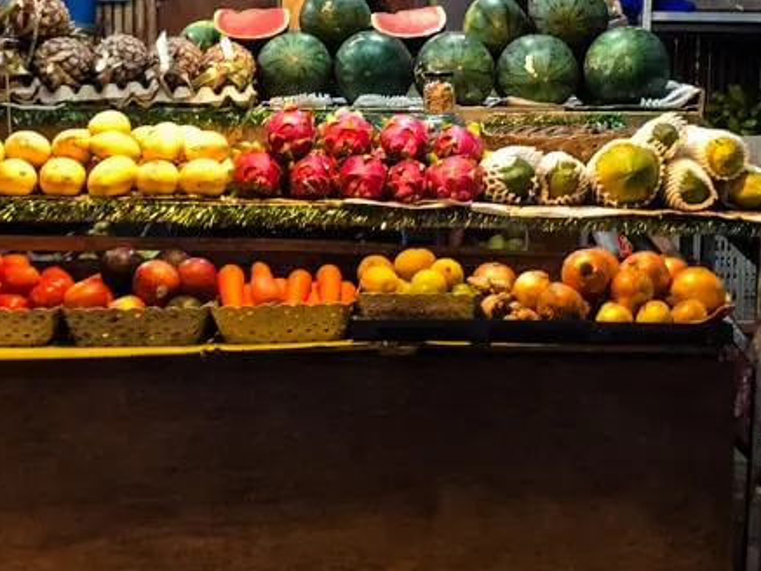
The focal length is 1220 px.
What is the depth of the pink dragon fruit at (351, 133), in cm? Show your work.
Edges: (320, 135), (375, 135)
True span ≈ 16.6 cm
Span in pixels = 375 - 320 = 55 px
Depth = focal length × true span / span in pixels = 1220 × 16.6 / 55 = 368.2 cm
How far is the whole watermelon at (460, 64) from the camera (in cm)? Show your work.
Edges: (415, 68), (495, 68)
True span ≈ 31.3 cm
Span in pixels = 495 - 415 = 80 px
Depth = focal length × true span / span in pixels = 1220 × 31.3 / 80 = 477.3 cm
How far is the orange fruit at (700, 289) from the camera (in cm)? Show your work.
Edges: (669, 292), (726, 292)
True span ≈ 16.1 cm
Span in pixels = 726 - 669 = 57 px
Depth = focal length × true span / span in pixels = 1220 × 16.1 / 57 = 344.6 cm
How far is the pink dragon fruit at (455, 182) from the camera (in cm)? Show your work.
Edges: (427, 177), (483, 177)
True span ≈ 15.9 cm
Span in pixels = 483 - 427 = 56 px
Depth = focal length × true span / span in pixels = 1220 × 15.9 / 56 = 346.4 cm
